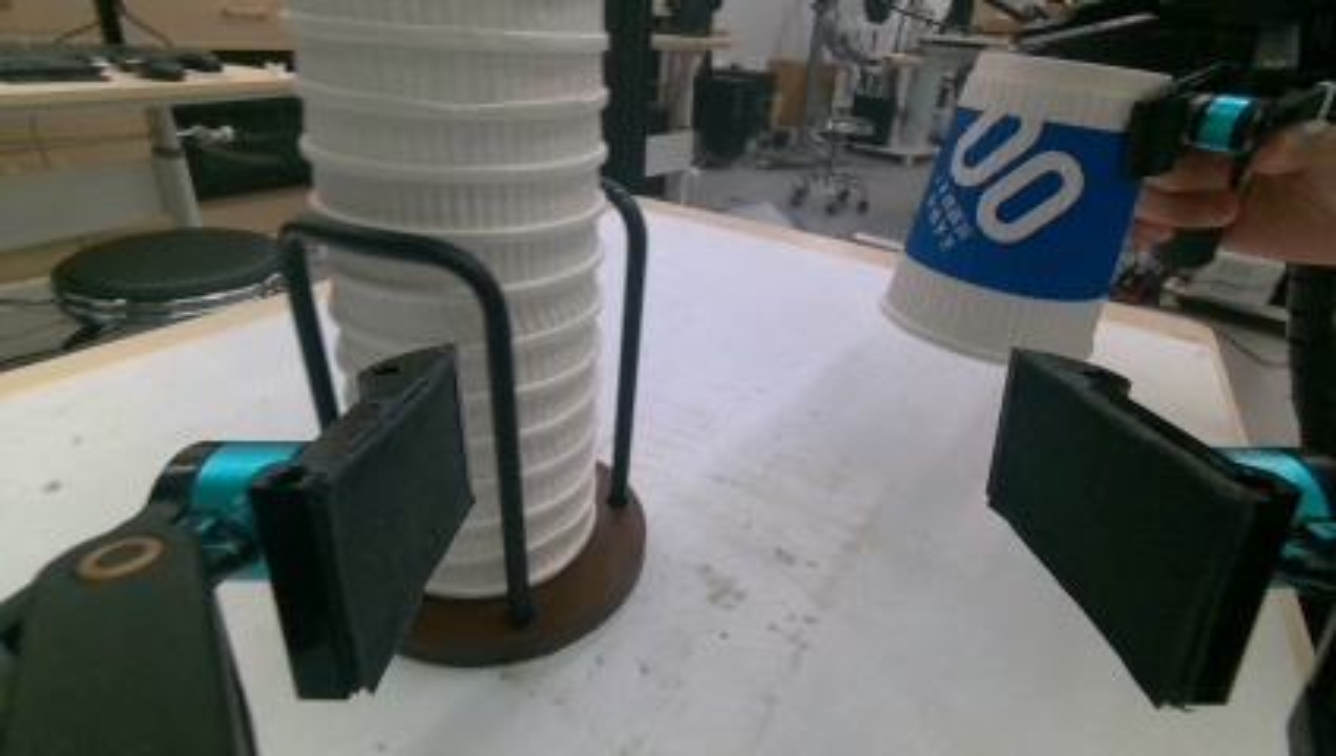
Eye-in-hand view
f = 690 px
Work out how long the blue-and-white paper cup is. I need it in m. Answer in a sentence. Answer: It measures roughly 0.091 m.
